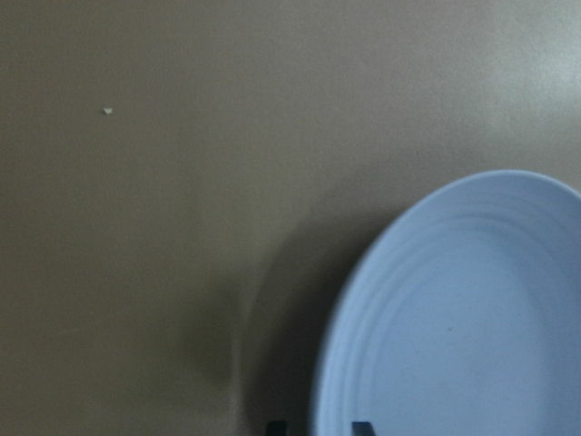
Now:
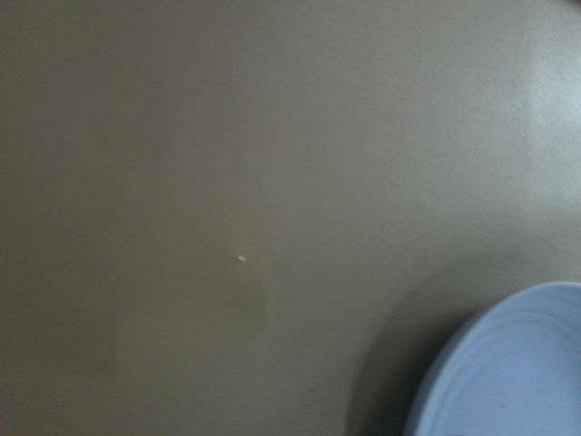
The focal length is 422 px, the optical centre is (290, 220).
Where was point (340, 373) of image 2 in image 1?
[249, 273]
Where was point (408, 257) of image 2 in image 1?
[339, 138]
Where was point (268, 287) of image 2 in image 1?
[148, 155]
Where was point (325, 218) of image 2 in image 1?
[228, 76]
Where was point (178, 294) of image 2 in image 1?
[17, 150]
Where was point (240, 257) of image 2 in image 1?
[106, 109]
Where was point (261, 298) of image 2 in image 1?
[139, 168]
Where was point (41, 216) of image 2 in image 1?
out of view
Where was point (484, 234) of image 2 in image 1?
[436, 122]
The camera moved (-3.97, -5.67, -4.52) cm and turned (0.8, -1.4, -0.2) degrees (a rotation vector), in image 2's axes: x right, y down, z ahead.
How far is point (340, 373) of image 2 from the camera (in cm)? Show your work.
Match in image 1: (249, 273)
Lens distortion: small
Without the rotation = (249, 273) rotated by (-0.8, 1.4, 0.2) degrees = (259, 279)
Parallax in y = 279 - 373 = -94 px
Pixels from centre = 279 - 220 = 59 px
Depth = (focal length * move down - pixels from centre * move ahead) / parallax = (422 * (-5.67) - 59 * (-4.52)) / (-94) = (-2392.74 - (-266.68)) / (-94) = -2126.06 / (-94) = 22.6 cm
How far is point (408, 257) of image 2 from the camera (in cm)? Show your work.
Match in image 1: (339, 138)
Lens distortion: small
Without the rotation = (339, 138) rotated by (-0.8, 1.4, 0.2) degrees = (350, 144)
Parallax in y = 144 - 257 = -113 px
Pixels from centre = 144 - 220 = -76 px
Depth = (focal length * move down - pixels from centre * move ahead) / parallax = (422 * (-5.67) - (-76) * (-4.52)) / (-113) = (-2392.74 - 343.52) / (-113) = -2736.26 / (-113) = 24.2 cm
